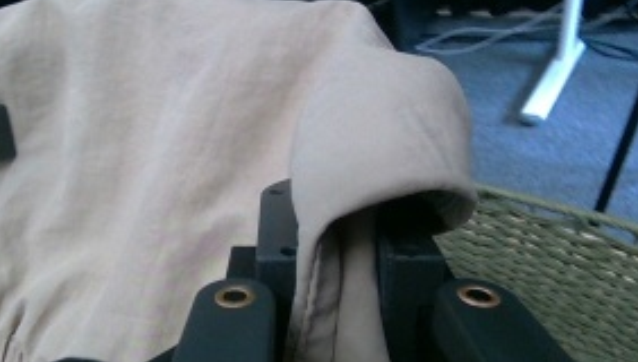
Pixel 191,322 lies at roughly 6.7 cm from the camera.
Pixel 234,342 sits 6.3 cm from the camera.
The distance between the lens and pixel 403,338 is 8.2 cm.
